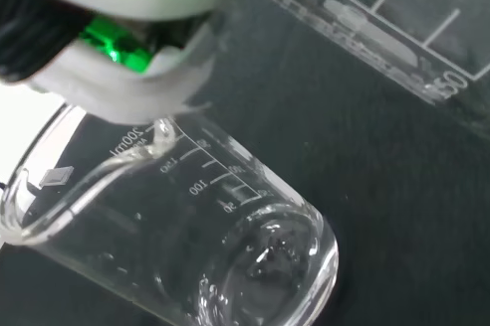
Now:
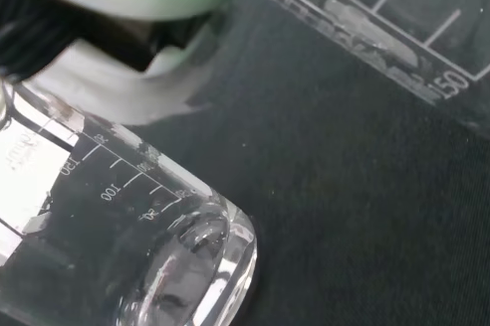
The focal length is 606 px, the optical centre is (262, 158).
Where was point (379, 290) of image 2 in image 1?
[477, 310]
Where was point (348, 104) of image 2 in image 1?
[423, 122]
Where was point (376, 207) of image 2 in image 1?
[466, 231]
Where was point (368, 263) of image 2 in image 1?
[463, 283]
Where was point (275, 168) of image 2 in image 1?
[347, 171]
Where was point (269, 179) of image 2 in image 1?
[342, 181]
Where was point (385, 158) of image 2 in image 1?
[471, 185]
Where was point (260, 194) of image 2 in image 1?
[333, 195]
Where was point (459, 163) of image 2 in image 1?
out of view
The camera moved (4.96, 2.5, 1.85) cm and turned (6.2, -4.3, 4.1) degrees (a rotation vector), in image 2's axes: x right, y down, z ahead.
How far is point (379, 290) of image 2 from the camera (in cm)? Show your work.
In image 1: (477, 310)
Lens distortion: small
Without the rotation = (477, 310) rotated by (-6.2, 4.3, -4.1) degrees = (552, 369)
Disparity in x = 552 - 379 = 173 px
Pixels from centre = 552 - 262 = 290 px
Depth = (focal length * move right - pixels from centre * move ahead) / disparity = (606 * 4.96 - 290 * 1.85) / 173 = (3005.76 - 536.5) / 173 = 2469.26 / 173 = 14.3 cm
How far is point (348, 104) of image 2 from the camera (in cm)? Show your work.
In image 1: (423, 122)
Lens distortion: small
Without the rotation = (423, 122) rotated by (-6.2, 4.3, -4.1) degrees = (472, 174)
Disparity in x = 472 - 348 = 124 px
Pixels from centre = 472 - 262 = 210 px
Depth = (focal length * move right - pixels from centre * move ahead) / disparity = (606 * 4.96 - 210 * 1.85) / 124 = (3005.76 - 388.5) / 124 = 2617.26 / 124 = 21.1 cm
